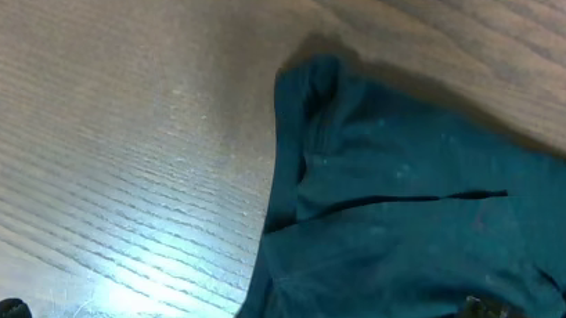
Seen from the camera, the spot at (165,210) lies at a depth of 24.7 centimeters.
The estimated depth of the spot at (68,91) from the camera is 24.0 centimeters.
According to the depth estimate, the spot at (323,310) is 24.5 centimeters from the camera.
